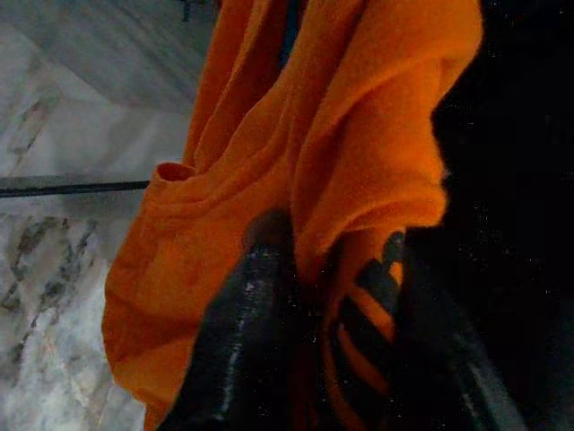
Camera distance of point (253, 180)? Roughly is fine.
4 in.
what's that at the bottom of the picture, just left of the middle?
it's a dark gripper finger pressed against the fabric.
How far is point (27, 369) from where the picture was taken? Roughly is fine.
24 in.
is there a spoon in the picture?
no, there isn't.
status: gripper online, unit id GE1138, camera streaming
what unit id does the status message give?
the unit id is GE1138.
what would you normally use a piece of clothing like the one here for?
it's normally worn to cover the body.
